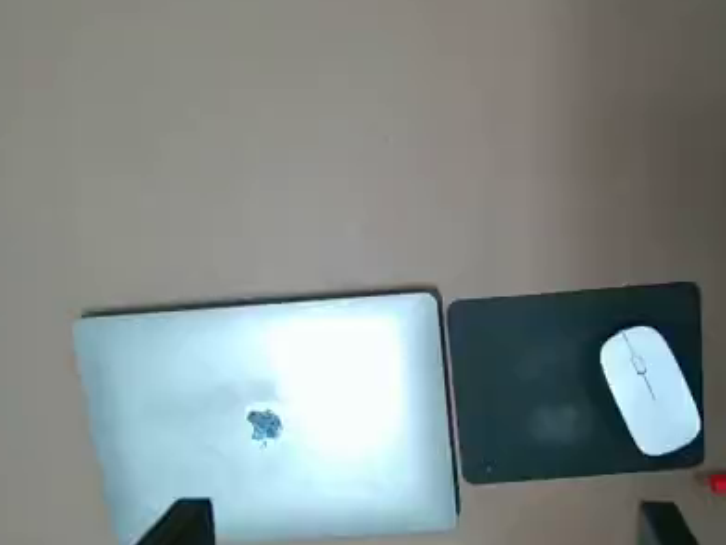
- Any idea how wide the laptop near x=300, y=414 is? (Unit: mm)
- Just about 208 mm.
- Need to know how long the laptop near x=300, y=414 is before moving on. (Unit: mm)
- It comes to about 306 mm.
